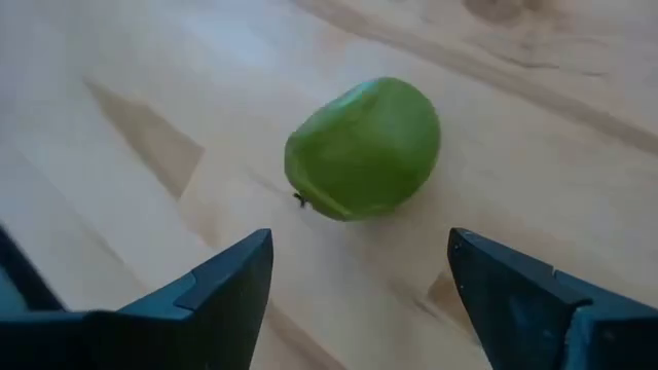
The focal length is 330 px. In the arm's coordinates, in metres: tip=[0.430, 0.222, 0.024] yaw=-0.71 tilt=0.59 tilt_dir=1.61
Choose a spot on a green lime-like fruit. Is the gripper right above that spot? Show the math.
Green lime-like fruit: at (362, 149)
Where the gripper would land: (387, 236)
Gap right in the picture ≈ 0.004 m
Gap up in the picture ≈ 0.027 m
Picture right, in the arm's axes = (cos(yaw), sin(yaw)) = (cos(-0.71), sin(-0.71)) = (0.758, -0.652)
Picture up, in the arm's axes = (-sin(yaw), cos(yaw)) = (0.652, 0.758)
Move = gap right × picture right + gap up × picture up = 0.004 × (0.758, -0.652) + 0.027 × (0.652, 0.758) = (0.021, 0.018) m
Target = tip + move = (0.430, 0.222) + (0.021, 0.018) = (0.451, 0.240) m
Length of the move = √(0.021² + 0.018²) = 0.028 m
Lined up (within 0.02 m)? 0.028 ≥ 0.02, so no
